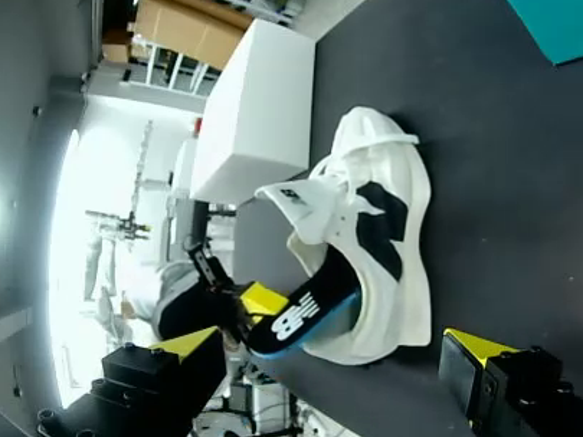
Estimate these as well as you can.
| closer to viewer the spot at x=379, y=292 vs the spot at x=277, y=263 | spot at x=379, y=292 |
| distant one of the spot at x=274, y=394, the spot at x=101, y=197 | spot at x=101, y=197 |
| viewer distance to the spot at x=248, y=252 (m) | 0.744 |
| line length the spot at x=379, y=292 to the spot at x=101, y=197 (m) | 4.696 |
